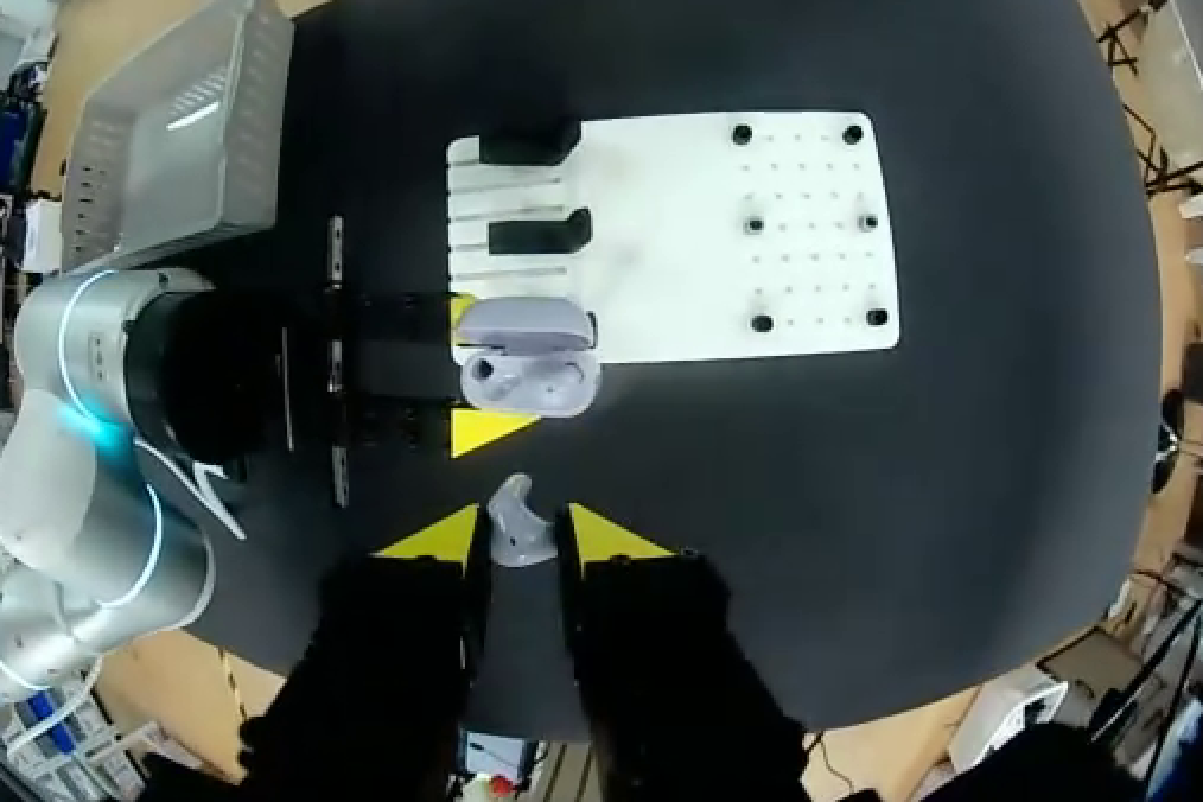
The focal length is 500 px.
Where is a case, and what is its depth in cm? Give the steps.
Pixel: (523, 368)
Edges: (463, 357), (596, 357)
Size in pixels = 596 - 463 = 133 px
Physical size ~ 4.9 cm
Depth = focal length * physical size / size in pixels = 500 * 4.9 / 133 = 18.4 cm
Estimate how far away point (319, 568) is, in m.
0.365
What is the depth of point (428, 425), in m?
0.198
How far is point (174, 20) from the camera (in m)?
1.463
